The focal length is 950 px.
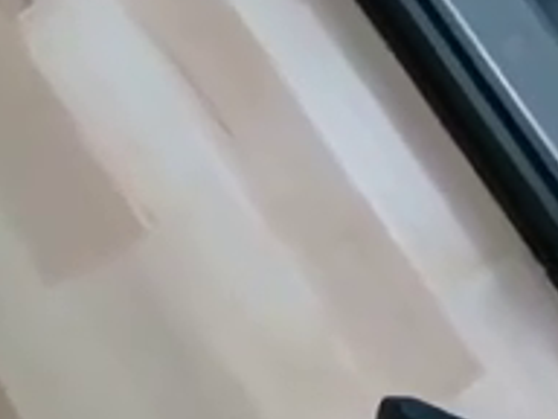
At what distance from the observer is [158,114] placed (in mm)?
358

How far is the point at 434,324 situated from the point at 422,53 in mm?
109

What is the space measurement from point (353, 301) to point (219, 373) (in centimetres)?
6.2

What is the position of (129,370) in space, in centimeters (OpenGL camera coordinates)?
(-5.1, -5.5, -31.8)

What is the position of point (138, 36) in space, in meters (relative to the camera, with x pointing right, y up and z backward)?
(-0.055, 0.066, -0.367)

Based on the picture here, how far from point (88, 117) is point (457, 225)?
15.3cm

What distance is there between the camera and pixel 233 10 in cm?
39.0

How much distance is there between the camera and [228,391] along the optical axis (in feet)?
1.087

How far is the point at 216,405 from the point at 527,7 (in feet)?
5.192

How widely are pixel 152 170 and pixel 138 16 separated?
6.4 cm

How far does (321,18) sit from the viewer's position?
407 mm

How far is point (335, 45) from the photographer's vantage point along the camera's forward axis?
40.5cm

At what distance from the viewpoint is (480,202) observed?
0.407 metres

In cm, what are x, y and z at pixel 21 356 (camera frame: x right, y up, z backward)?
(-8.4, -4.8, -30.3)

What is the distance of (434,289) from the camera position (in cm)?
38.3

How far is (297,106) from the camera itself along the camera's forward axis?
1.269 ft

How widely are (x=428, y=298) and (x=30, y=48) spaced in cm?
17.7

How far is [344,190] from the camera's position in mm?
382
